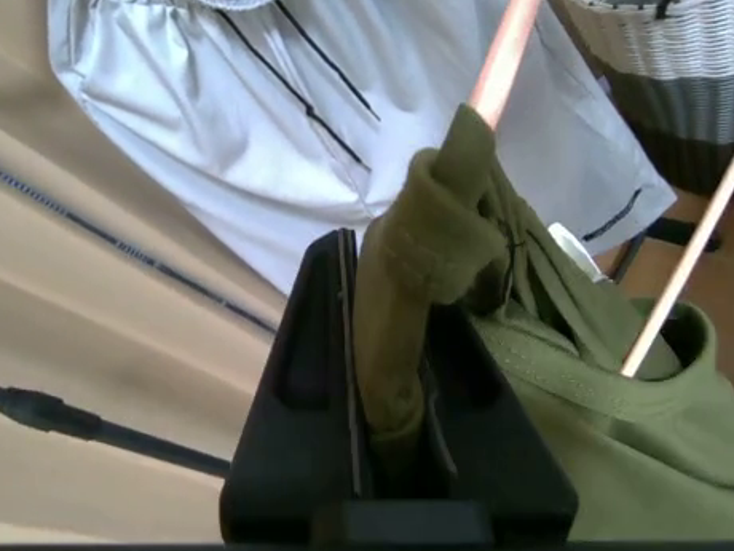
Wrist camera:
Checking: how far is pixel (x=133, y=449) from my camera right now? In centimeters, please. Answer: 56.8 cm
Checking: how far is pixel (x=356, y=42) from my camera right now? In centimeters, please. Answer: 52.7 cm
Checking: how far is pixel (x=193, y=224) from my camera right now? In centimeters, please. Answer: 70.7 cm
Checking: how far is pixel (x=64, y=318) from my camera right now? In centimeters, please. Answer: 67.8 cm
